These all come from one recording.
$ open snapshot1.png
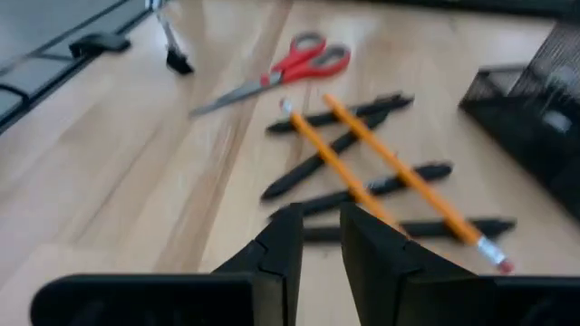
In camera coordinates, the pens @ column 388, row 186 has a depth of 7.8 in.
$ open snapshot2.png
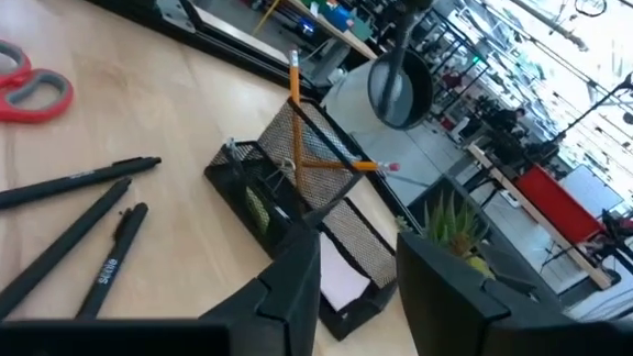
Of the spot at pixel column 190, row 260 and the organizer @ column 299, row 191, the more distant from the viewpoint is the organizer @ column 299, row 191.
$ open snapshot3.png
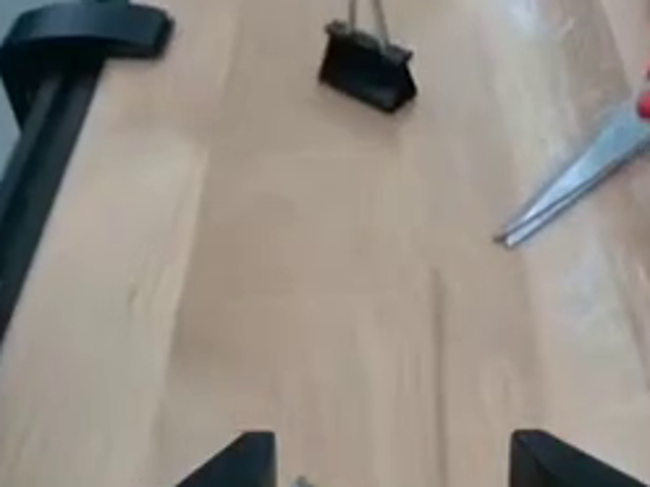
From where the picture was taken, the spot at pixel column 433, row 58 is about 12.1 in away.
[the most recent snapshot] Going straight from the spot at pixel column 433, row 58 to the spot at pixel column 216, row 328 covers 5.6 in.
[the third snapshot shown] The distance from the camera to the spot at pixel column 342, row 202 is 10.0 in.
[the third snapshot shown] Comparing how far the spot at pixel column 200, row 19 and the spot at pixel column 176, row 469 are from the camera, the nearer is the spot at pixel column 176, row 469.
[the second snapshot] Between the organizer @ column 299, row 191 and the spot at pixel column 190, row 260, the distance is 5.3 in.
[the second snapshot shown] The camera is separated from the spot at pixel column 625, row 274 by 82.9 in.
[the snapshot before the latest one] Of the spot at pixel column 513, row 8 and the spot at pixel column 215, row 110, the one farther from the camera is the spot at pixel column 513, row 8.
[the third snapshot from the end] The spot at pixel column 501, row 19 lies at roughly 17.5 in from the camera.
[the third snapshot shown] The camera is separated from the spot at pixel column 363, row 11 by 13.1 in.
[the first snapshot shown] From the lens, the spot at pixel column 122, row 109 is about 9.9 in away.
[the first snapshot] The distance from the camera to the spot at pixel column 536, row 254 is 6.9 in.
